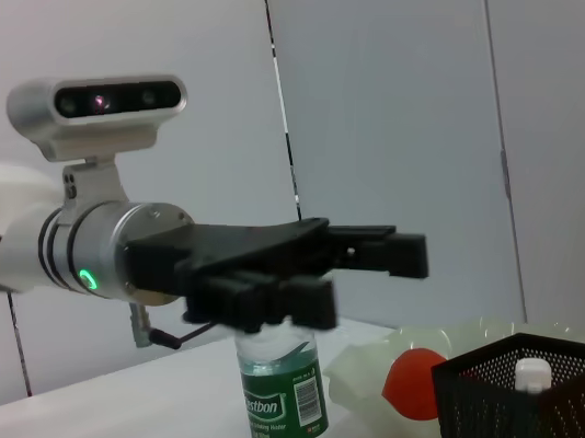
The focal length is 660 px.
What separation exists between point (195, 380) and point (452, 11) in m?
0.50

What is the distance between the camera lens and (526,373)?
0.964 feet

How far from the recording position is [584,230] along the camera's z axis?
587 millimetres

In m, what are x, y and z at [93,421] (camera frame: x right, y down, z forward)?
(-0.205, 0.209, 0.701)

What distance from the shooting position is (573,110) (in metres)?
0.57

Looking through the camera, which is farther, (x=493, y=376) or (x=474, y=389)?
(x=493, y=376)

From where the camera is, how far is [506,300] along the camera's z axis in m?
0.69

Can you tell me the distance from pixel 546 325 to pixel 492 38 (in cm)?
28.2

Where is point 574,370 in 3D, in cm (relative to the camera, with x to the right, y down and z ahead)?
(15.3, 8.3, 35.7)

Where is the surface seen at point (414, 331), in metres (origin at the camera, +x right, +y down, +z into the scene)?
(0.117, 0.108, 0.630)

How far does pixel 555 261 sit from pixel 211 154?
1.687 ft

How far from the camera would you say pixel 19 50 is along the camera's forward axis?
2.777ft

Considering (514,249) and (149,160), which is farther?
(149,160)

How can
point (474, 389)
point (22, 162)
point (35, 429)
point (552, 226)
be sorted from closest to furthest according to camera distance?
point (474, 389), point (552, 226), point (35, 429), point (22, 162)

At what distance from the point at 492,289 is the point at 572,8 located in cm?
29.2

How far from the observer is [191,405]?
699 mm

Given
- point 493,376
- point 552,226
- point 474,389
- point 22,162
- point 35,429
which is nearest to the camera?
point 474,389

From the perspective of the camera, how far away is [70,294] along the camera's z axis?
876mm

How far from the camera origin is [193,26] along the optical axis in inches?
37.17

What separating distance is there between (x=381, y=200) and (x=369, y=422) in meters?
0.39

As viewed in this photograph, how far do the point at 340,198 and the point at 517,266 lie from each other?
310 millimetres

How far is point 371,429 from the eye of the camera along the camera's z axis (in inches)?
19.71

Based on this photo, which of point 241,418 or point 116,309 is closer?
point 241,418
